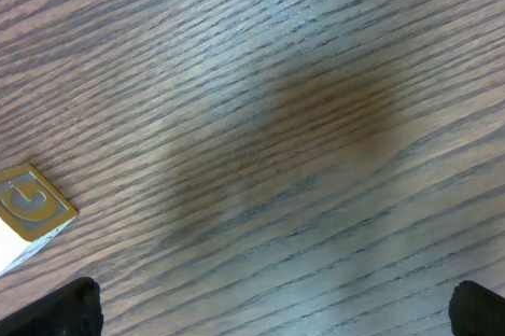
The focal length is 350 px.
1. Please find the distance between the whitish letter cube and the gripper's fingertips. Use cm. Roughly is fine. Reply in plain English.
Estimated at 10 centimeters.
